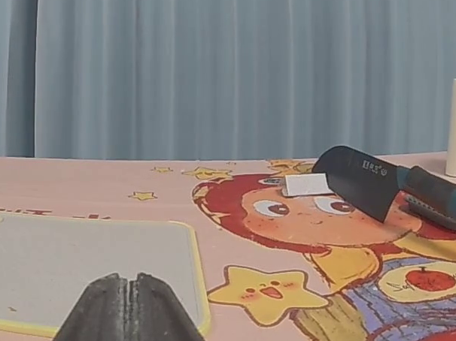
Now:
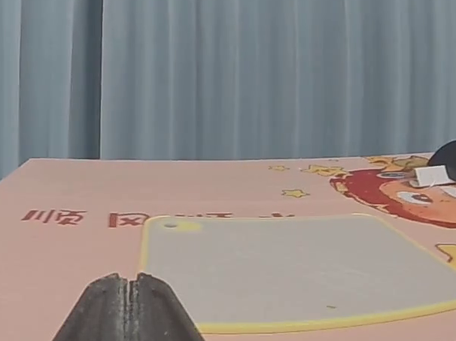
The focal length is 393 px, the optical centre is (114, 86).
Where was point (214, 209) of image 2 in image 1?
[40, 206]
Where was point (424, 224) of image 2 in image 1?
[244, 241]
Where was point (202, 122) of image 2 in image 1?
[139, 121]
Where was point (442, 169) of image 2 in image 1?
[321, 177]
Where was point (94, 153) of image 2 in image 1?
[27, 151]
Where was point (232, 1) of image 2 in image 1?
[168, 0]
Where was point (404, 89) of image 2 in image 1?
[355, 90]
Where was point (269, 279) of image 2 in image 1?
out of view
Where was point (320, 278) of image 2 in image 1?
[46, 281]
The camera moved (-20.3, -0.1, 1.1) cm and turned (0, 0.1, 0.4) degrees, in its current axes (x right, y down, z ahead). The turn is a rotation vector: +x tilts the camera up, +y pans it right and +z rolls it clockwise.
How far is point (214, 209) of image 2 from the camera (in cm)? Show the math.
Same point in image 1: (40, 206)
Lens distortion: too large to triangulate
Estimated depth ≈ 43.9 cm
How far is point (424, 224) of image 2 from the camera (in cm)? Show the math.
Same point in image 1: (244, 241)
Lens distortion: too large to triangulate
Estimated depth ≈ 33.2 cm
